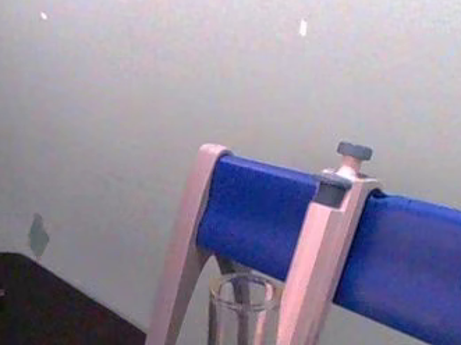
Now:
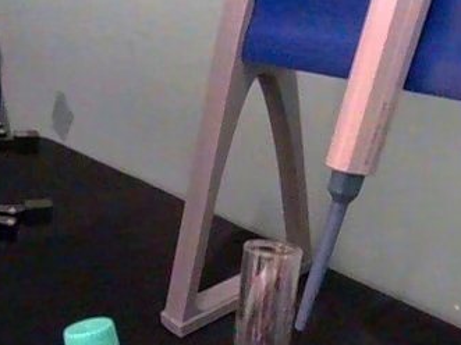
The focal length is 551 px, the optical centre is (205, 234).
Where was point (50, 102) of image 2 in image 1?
[28, 222]
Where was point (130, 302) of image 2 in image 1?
out of view
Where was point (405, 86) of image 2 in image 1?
[335, 301]
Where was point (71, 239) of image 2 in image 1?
out of view
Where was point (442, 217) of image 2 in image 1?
out of view
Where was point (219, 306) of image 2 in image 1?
out of view
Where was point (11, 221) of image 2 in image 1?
out of view
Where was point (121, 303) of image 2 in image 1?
out of view
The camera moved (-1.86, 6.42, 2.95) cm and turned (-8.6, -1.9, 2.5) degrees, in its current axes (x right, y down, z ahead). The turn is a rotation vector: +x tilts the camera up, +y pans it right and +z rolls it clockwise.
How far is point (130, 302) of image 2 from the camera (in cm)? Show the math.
In image 1: out of view, so can't triangulate
Depth by eye: about 46.5 cm
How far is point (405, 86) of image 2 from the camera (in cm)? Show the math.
In image 1: (335, 301)
Lens distortion: small
Corrected for the turn = (335, 301) rotated by (8.6, 1.9, -2.5) degrees = (355, 212)
Disparity in y = 212 - 86 = 126 px
Pixels from centre = 212 - 234 = -22 px
Depth = (focal length * move down - pixels from centre * move ahead) / disparity = (551 * 6.42 - (-22) * 2.95) / 126 = (3537.42 - (-64.9)) / 126 = 3602.32 / 126 = 28.6 cm
